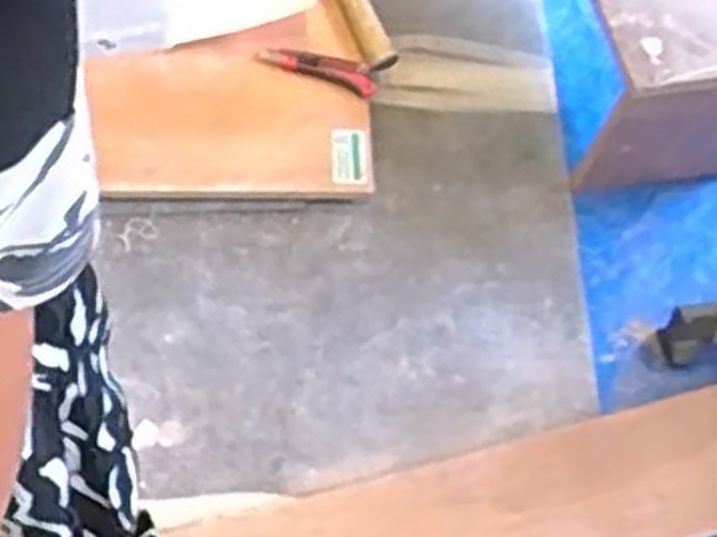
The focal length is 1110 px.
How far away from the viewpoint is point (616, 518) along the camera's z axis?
1304 millimetres

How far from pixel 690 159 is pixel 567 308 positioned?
272 mm

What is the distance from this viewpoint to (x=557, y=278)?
1.491 meters

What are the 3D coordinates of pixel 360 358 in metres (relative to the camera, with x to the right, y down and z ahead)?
(-0.001, 0.109, 1.386)

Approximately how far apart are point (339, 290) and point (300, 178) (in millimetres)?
168

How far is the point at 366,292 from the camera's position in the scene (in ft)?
4.686

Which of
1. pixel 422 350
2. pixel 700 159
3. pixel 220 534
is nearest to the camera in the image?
pixel 220 534

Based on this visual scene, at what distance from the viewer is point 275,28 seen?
5.021 feet

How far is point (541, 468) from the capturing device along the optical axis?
4.364 feet

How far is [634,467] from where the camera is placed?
52.37 inches

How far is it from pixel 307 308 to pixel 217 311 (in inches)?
4.48

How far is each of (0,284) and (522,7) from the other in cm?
149.7

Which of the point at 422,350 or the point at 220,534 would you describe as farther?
the point at 422,350

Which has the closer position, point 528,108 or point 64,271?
point 64,271

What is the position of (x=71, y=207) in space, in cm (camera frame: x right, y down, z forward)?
(-7.6, -1.6, 28.7)

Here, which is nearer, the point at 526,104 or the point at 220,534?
the point at 220,534

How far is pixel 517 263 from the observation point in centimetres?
149.8

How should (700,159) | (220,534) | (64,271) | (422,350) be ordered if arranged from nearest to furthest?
(64,271)
(220,534)
(422,350)
(700,159)

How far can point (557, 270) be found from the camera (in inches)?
58.85

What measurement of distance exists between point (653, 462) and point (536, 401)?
14.5cm

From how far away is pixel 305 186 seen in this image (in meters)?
1.490

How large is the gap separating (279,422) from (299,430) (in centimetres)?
2.5

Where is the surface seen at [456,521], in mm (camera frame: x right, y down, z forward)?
(105, 282, 1291)
